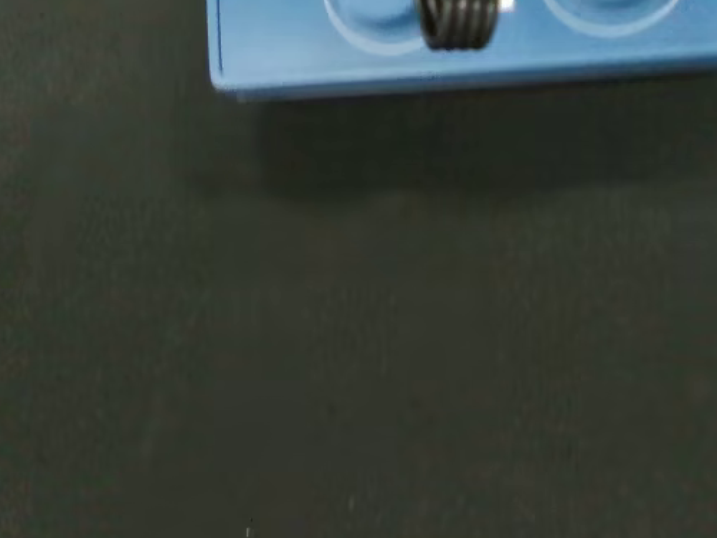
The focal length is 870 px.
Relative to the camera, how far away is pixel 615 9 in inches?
10.78

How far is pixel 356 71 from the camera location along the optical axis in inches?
11.41

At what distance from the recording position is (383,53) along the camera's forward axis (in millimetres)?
289

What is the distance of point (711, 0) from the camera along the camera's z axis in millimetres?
271

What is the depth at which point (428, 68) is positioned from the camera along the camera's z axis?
285mm

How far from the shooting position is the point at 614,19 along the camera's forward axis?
0.896 ft

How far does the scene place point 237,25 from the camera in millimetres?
304

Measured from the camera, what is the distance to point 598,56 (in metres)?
0.274
